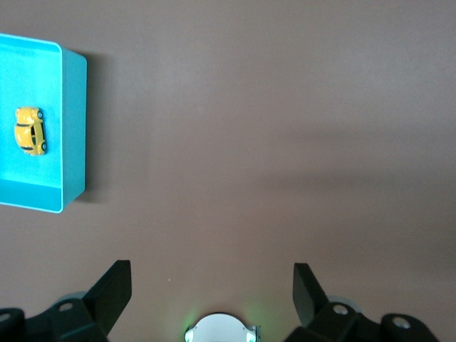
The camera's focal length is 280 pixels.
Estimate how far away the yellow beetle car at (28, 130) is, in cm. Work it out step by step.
Physical size ~ 10.0 cm
Edges: (26, 107), (32, 154)
Size in pixels = sqrt((32 - 26)**2 + (154 - 107)**2) = 47 px
Distance = focal length * physical size / size in pixels = 280 * 10.0 / 47 = 59.6 cm
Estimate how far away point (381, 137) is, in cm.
59.1
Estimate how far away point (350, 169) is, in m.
0.613
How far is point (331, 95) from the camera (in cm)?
57.2
